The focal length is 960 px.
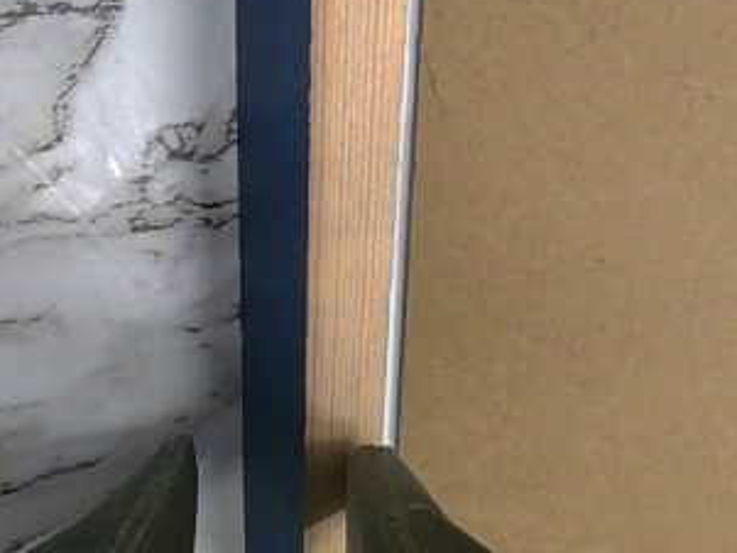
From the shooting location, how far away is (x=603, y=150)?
6.57 inches

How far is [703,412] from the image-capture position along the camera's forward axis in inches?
7.55

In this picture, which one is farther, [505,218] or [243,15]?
[505,218]

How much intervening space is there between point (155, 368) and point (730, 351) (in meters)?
0.111

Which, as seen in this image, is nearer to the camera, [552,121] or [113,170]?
[113,170]

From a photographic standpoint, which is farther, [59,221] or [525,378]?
[525,378]

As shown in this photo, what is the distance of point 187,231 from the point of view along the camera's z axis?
140mm

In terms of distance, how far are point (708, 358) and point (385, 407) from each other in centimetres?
7.1

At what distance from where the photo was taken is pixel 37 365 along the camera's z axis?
13.2 centimetres

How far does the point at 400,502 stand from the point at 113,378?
5.1 centimetres

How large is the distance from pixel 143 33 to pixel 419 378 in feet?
0.260

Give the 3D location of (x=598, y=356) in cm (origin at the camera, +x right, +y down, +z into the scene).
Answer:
(4.3, 1.5, 18.1)

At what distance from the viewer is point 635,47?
162 millimetres

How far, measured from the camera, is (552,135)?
16.4 cm

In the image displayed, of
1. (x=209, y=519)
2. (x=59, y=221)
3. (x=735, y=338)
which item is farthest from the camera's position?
(x=735, y=338)

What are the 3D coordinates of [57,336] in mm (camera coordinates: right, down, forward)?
(-44, 8, 132)

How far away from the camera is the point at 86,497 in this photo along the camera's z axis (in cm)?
14.4

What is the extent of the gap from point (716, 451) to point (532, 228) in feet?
0.219

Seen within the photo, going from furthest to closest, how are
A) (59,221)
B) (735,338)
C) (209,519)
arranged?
(735,338) → (209,519) → (59,221)

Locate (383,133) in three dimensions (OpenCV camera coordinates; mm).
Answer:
(2, -20, 135)

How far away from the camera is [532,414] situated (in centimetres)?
18.2

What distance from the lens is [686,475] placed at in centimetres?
19.7
